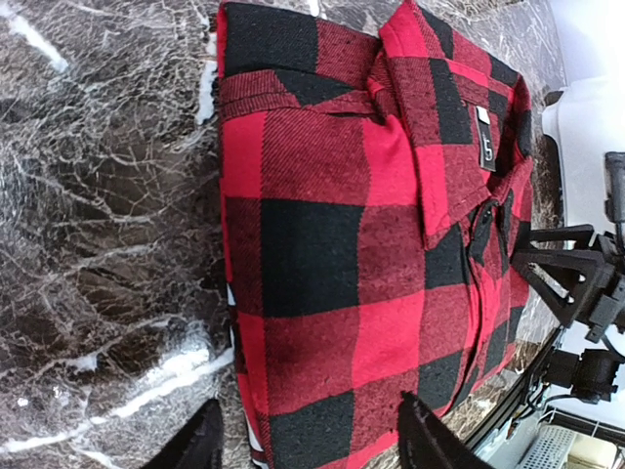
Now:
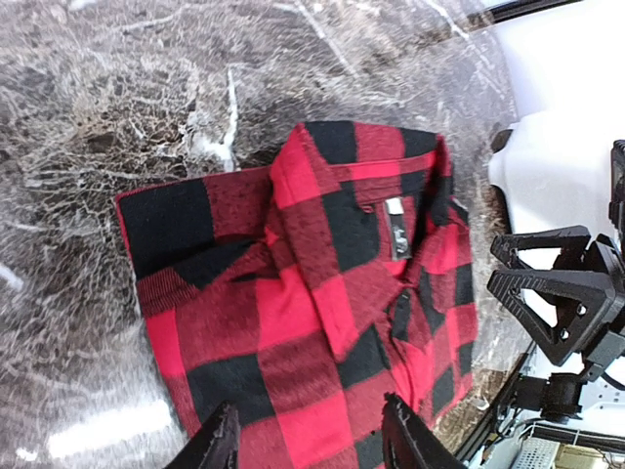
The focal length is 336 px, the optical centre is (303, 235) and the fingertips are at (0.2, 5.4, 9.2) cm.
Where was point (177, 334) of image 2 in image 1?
[262, 146]
